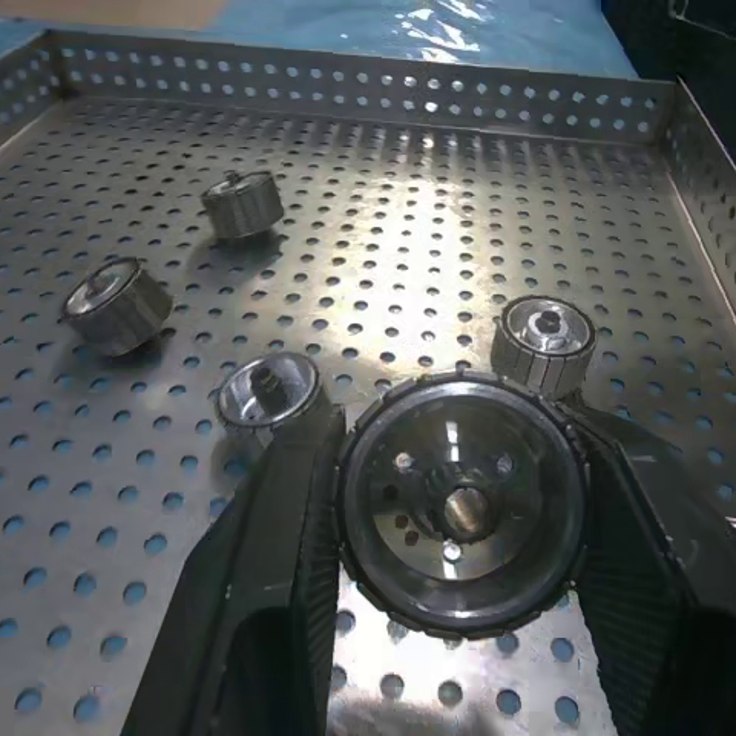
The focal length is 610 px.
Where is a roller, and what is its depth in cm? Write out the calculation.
Pixel: (462, 506)
Endpoints: (463, 370), (463, 637)
Size in the image = 637 - 370 = 267 px
Actual size: about 3.9 cm
Depth = focal length * actual size / size in the image = 610 * 3.9 / 267 = 8.9 cm
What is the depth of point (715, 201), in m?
0.29
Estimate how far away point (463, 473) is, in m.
0.09
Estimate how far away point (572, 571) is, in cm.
8.5
